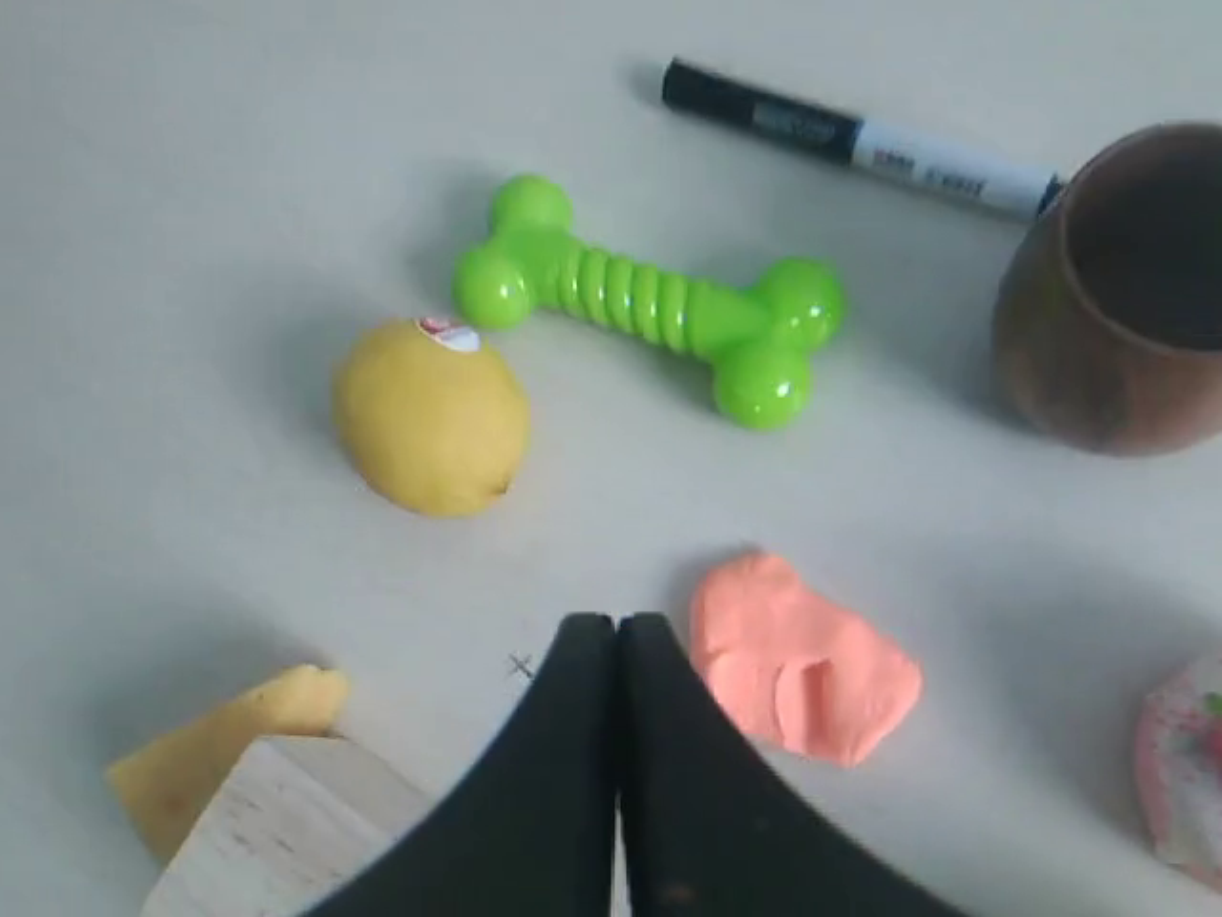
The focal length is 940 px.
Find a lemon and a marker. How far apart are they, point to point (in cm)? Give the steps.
Lemon: at (430, 419), depth ≈ 29.0 cm
Marker: at (860, 138), depth ≈ 32.3 cm
Offset across the image ≈ 17.1 cm
Depth offset = 32.3 − 29.0 = 3.3 cm
Total distance = √(offset across the image² + depth offset²) = √(17.1² + 3.3²) = 17.4 cm
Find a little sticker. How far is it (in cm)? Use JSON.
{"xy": [451, 335], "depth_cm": 30.1}
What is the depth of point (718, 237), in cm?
33.8
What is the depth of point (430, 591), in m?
0.324
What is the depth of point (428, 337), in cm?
29.7
